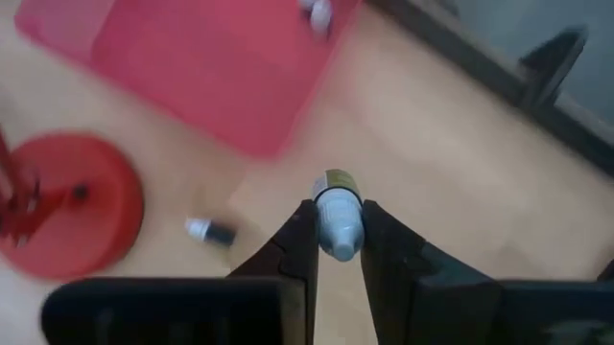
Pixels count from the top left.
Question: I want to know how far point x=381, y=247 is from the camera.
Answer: Maybe 7.9 cm.

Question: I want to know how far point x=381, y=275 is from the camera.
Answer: Maybe 7.9 cm.

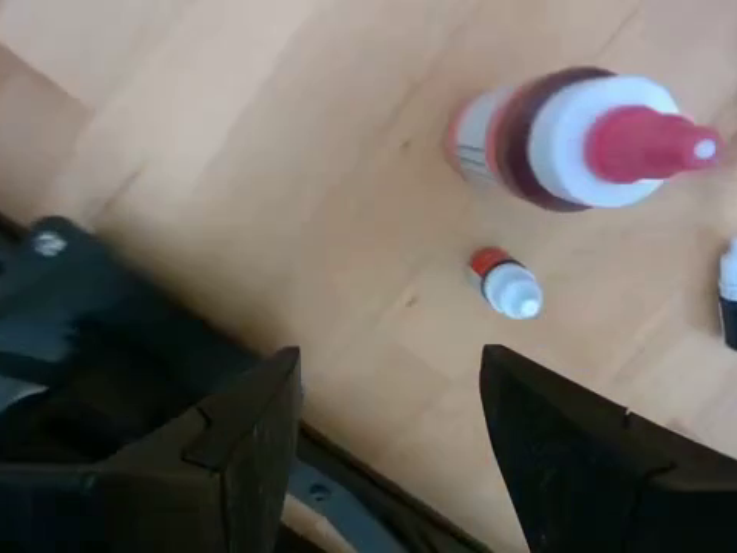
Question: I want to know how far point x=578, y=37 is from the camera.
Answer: Maybe 18.4 cm.

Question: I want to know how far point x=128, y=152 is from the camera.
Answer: Maybe 18.4 cm.

